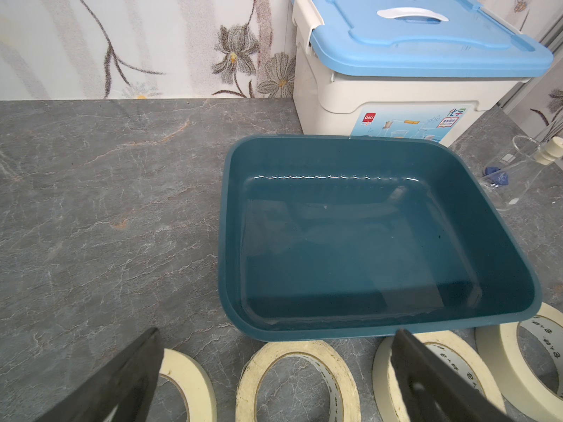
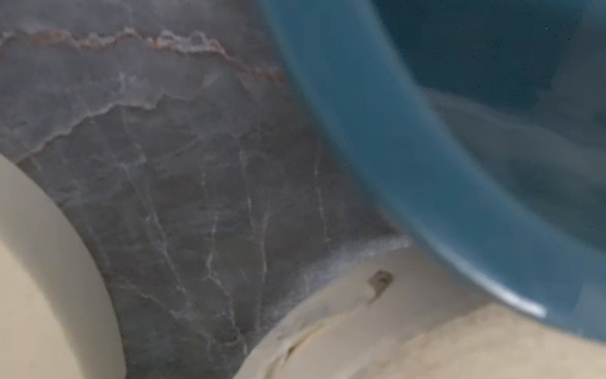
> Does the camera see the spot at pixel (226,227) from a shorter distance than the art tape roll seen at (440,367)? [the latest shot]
No.
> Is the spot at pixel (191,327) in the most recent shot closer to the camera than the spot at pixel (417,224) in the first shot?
Yes.
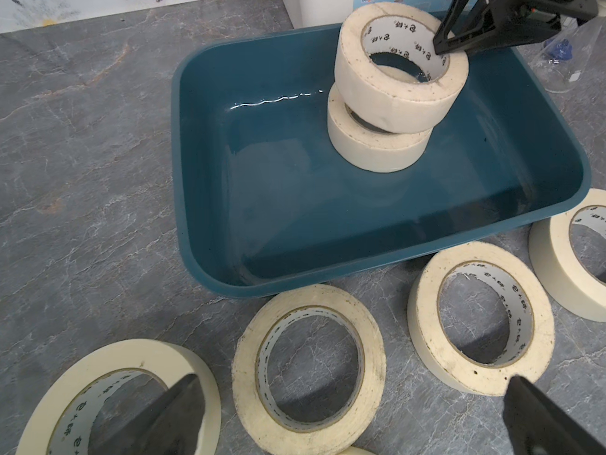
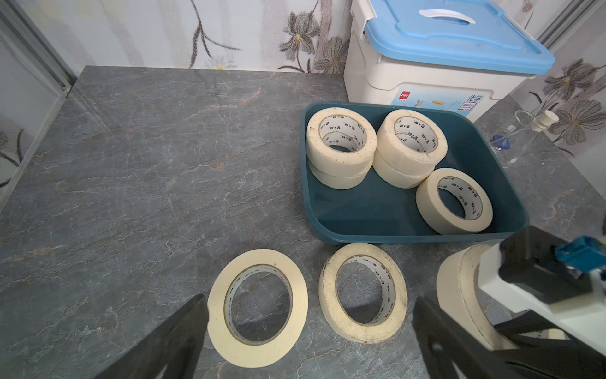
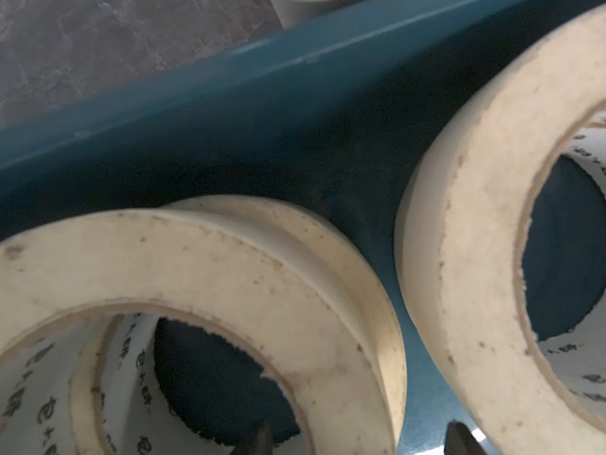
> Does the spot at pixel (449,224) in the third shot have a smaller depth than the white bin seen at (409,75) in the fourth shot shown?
Yes.
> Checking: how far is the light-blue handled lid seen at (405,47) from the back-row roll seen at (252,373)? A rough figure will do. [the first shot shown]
15 in.
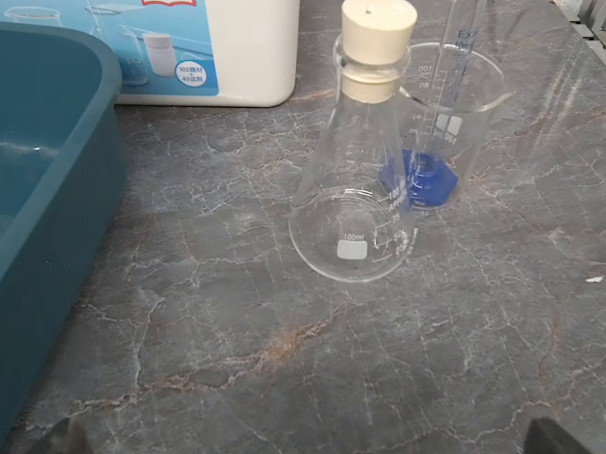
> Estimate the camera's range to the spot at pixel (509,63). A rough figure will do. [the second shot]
5 in.
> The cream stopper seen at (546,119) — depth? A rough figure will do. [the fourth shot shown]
16 in.
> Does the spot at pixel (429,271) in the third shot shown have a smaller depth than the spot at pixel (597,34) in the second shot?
No.
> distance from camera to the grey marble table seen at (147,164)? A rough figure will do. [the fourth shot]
14 in.
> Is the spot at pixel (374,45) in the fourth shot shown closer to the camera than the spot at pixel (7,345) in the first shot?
No.
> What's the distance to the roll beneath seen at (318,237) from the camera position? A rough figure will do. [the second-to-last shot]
5 in.
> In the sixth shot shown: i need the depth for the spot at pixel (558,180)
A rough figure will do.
10 in.
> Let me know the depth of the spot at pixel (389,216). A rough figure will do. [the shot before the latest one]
6 in.
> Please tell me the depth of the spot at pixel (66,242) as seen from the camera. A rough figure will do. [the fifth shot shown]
3 in.
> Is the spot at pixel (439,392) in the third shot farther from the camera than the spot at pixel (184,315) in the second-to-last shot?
Yes.
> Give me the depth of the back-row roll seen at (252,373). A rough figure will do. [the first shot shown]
9 in.
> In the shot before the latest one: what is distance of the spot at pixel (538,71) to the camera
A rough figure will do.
3 in.
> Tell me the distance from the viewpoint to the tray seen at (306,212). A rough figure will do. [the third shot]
12 in.
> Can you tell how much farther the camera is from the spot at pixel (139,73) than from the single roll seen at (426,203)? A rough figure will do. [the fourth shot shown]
4 in.
